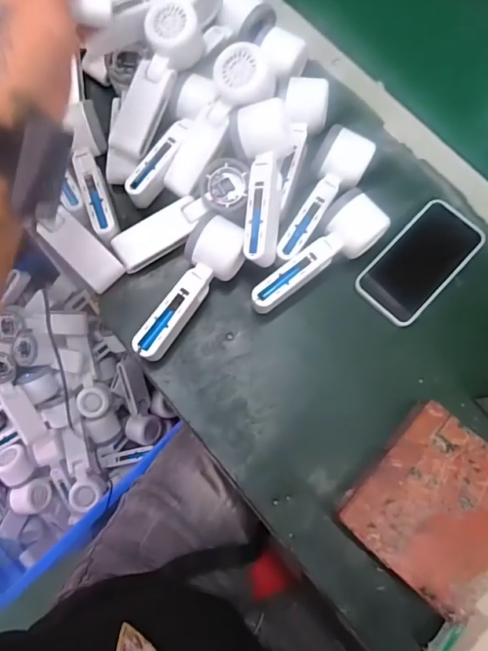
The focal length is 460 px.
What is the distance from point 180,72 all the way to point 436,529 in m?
0.531

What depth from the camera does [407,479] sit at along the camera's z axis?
1.397 feet

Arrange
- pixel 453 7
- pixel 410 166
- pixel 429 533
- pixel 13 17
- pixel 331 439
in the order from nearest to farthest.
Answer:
pixel 13 17 → pixel 429 533 → pixel 331 439 → pixel 410 166 → pixel 453 7

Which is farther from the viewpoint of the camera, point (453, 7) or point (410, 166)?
point (453, 7)

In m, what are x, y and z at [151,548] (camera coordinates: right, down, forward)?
(-0.113, 0.271, 0.568)

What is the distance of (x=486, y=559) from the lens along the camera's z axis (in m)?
0.410

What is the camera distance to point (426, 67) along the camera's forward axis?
2.681 ft

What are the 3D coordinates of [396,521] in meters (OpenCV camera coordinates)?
(0.134, 0.172, 0.416)

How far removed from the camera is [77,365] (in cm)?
78.0

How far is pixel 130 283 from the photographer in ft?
1.634

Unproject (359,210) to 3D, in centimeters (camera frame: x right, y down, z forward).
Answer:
(11.9, -11.9, 48.4)

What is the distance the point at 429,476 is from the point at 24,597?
25.19 inches

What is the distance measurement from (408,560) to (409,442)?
100mm

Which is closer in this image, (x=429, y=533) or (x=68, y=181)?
(x=429, y=533)

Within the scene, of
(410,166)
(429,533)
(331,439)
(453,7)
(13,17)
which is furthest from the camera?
(453,7)

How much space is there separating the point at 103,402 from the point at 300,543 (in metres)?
0.478

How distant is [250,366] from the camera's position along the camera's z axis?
487mm

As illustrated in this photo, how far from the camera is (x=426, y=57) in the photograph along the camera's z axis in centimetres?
80.8

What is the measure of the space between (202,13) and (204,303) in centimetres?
32.9

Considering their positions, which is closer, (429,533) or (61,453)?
(429,533)

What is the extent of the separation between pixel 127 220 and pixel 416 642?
0.506 metres

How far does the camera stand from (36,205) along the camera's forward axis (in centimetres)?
33.3

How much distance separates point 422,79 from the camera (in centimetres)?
83.2
